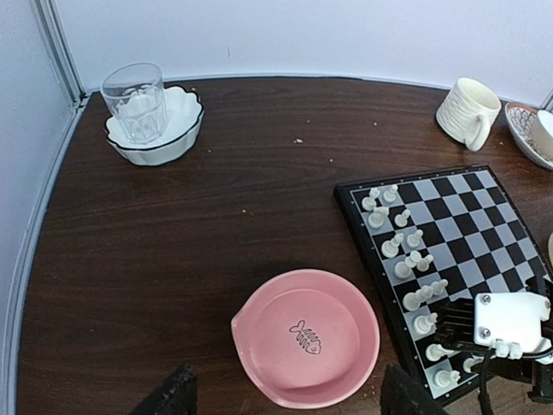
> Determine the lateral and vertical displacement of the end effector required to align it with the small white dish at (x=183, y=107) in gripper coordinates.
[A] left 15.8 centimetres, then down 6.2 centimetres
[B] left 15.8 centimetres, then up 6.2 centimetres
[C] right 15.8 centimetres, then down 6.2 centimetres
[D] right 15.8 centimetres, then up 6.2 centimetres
[B]
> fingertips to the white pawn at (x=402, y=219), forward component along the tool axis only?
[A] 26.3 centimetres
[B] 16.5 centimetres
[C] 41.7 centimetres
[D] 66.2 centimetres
[A]
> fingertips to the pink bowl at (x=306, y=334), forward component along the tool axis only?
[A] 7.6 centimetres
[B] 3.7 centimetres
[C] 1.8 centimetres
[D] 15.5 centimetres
[D]
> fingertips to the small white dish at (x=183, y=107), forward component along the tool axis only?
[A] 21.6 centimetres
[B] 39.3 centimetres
[B]
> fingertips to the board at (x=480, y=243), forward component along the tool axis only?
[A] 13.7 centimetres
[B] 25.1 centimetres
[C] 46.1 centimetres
[B]
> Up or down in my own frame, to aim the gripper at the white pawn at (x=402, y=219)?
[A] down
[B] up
[A]
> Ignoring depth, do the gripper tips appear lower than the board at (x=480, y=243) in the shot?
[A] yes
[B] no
[A]
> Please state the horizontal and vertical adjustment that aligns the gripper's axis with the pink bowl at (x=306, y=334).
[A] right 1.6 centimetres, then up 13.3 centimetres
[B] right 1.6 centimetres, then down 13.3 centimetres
[B]
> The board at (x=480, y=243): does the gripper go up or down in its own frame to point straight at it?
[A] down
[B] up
[A]
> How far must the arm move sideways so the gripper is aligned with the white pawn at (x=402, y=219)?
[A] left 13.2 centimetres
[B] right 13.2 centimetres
[B]
